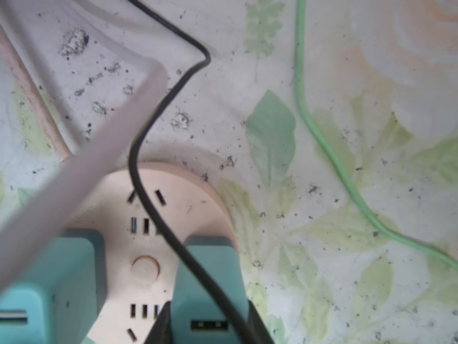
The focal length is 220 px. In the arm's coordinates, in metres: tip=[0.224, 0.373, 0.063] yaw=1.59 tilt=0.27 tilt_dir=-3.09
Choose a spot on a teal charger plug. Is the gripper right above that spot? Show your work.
Teal charger plug: at (32, 329)
Going straight down, the gripper lands at: (205, 313)
Error right in the picture ≈ -0.057 m
Error up in the picture ≈ 0.010 m (measured in the arm's xy plane; from this camera angle, the point appears below the landing spot)
Picture right, in the arm's axes = (cos(yaw), sin(yaw)) = (cos(1.59), sin(1.59)) = (-0.019, 1.000)
Picture up, in the arm's axes = (-sin(yaw), cos(yaw)) = (-1.000, -0.019)
Move = error right × picture right + error up × picture up = -0.057 × (-0.019, 1.000) + 0.010 × (-1.000, -0.019) = (-0.009, -0.057) m
New position = tip + move = (0.224, 0.373) + (-0.009, -0.057) = (0.215, 0.316) m
Length of the move = √((-0.009)² + (-0.057)²) = 0.058 m
Lined up (within 0.02 m)? 0.058 ≥ 0.02, so no
